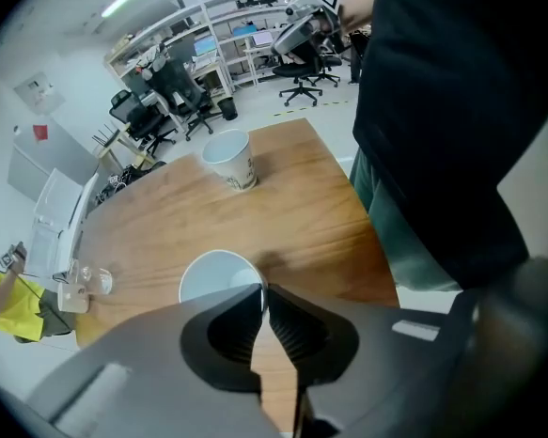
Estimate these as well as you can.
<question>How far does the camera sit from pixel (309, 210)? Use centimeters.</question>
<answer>roughly 22 centimeters</answer>
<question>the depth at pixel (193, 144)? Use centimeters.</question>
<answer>roughly 163 centimeters</answer>
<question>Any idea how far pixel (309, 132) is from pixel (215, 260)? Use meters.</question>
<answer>roughly 0.32 meters</answer>
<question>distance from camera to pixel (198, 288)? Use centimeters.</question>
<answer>roughly 12 centimeters</answer>
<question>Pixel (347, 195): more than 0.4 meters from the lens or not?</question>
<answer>no</answer>
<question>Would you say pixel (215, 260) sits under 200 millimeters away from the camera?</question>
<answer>yes</answer>
